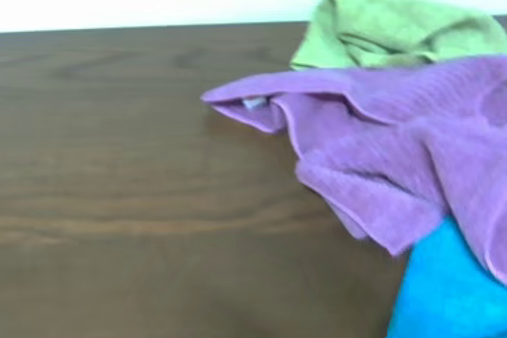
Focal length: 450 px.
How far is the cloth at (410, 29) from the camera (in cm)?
45.5
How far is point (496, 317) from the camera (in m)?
0.299
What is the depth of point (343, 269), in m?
0.331
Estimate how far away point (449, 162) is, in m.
0.314
